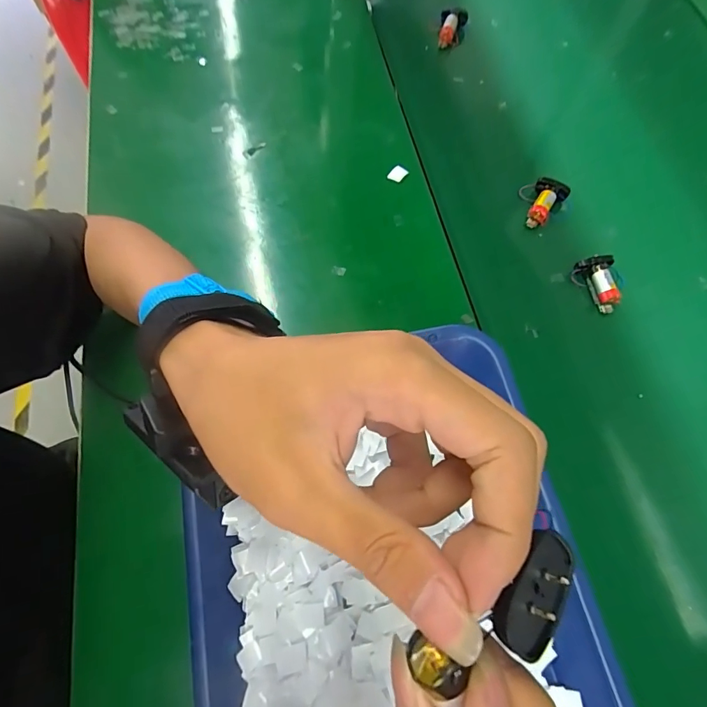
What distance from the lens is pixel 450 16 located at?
20.48 inches

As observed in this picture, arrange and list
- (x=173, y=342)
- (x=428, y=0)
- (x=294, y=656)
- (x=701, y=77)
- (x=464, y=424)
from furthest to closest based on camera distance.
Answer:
(x=428, y=0), (x=701, y=77), (x=294, y=656), (x=173, y=342), (x=464, y=424)

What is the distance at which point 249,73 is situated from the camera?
1.631 ft

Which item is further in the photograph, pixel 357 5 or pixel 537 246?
pixel 357 5

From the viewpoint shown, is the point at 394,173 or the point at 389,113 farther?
the point at 389,113

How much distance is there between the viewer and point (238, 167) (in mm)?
445

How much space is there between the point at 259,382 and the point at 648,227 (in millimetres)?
452

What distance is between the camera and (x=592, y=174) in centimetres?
44.9

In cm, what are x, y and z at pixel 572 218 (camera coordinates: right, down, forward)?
(22.2, -13.7, 43.2)

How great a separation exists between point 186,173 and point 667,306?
19.75 inches

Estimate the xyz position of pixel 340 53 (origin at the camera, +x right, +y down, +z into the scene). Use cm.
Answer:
(-1.5, -36.1, 51.4)

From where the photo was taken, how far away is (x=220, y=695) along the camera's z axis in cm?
26.5

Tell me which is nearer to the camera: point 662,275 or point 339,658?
point 339,658

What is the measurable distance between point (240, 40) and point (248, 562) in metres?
0.576

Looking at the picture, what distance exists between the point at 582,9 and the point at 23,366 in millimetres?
771

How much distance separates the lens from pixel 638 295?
398 mm

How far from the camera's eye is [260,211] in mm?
427

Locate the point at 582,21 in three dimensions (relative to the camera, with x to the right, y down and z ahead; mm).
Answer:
(306, -443, 567)

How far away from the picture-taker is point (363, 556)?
116 mm

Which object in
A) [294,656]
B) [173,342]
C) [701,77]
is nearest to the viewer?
[173,342]

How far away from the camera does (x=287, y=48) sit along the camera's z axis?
51.0cm

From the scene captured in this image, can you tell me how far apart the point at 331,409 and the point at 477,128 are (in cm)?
49.5

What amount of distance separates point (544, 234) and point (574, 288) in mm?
64
